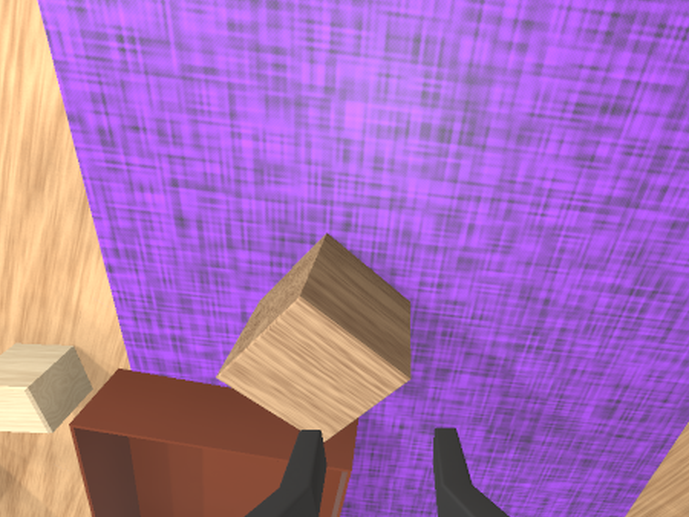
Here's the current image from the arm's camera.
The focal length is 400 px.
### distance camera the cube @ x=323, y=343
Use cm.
16.1cm

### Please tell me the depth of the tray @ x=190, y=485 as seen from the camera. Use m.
0.314m

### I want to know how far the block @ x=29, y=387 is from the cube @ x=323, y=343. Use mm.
177mm

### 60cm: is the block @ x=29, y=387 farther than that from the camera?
No

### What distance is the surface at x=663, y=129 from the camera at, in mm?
155mm

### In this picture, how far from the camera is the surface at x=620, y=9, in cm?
13.9cm

